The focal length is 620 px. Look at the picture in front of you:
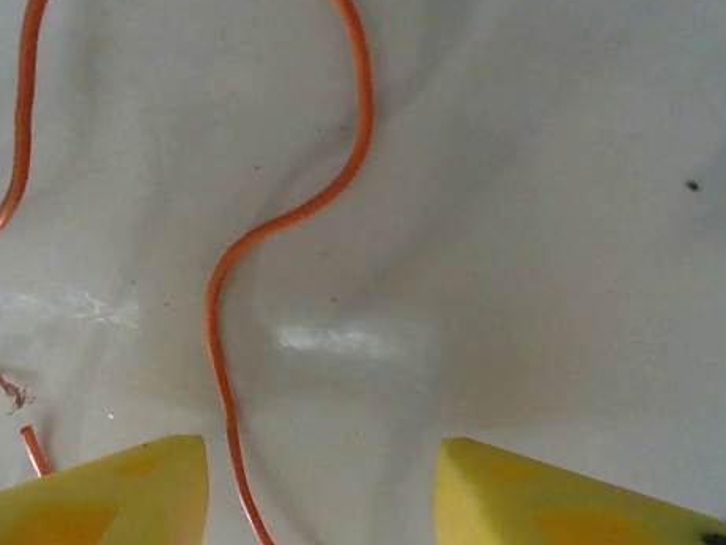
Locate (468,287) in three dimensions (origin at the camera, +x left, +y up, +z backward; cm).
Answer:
(-1.5, -0.2, -9.0)

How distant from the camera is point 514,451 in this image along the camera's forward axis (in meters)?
0.10

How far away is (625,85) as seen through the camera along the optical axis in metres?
0.08

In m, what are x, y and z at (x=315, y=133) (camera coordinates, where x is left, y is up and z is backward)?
(0.006, 0.018, -0.079)

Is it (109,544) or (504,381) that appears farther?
(504,381)

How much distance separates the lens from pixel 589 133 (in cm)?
8.0

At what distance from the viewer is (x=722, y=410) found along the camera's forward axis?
0.10m

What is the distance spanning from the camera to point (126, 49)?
0.07 metres

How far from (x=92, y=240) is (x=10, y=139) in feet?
0.06

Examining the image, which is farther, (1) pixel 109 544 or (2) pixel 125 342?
(2) pixel 125 342

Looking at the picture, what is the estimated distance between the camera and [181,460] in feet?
0.26

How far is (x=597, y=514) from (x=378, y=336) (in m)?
0.04

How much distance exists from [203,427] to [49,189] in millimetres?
45

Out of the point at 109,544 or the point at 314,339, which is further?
the point at 314,339

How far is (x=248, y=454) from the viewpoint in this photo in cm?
10.5

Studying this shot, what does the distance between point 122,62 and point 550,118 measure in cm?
5.4

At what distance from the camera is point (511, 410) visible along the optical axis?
3.96 inches
